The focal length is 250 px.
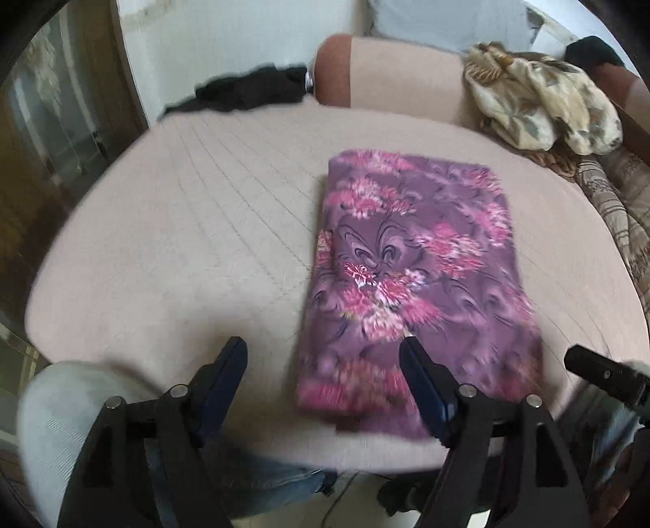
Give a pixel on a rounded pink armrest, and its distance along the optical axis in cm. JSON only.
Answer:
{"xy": [390, 77], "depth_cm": 48.8}

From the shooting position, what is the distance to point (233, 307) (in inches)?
8.69

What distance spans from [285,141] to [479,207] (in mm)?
350

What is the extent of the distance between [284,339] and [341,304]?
62 mm

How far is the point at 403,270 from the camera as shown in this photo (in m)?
0.190

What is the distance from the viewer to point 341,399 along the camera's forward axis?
144mm

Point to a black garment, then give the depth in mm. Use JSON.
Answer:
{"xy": [252, 91], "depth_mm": 490}

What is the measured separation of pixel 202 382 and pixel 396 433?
13.8 centimetres

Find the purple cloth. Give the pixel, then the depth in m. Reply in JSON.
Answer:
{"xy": [414, 276], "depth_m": 0.188}

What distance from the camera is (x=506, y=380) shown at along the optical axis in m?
0.148

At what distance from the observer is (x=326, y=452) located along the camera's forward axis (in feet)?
0.529

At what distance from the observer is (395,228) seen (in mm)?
207

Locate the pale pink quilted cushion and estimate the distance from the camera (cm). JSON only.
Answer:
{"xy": [195, 228], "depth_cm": 28.5}

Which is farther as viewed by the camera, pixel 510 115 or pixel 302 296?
pixel 510 115

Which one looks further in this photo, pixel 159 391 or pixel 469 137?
pixel 469 137

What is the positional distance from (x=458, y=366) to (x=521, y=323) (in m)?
0.083

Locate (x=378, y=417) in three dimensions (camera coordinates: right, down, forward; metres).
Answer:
(0.037, 0.096, 0.144)

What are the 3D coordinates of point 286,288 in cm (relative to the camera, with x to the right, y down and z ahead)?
(-3.4, 1.4, 23.2)

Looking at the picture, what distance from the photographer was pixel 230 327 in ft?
0.687

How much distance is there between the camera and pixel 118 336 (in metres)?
0.201
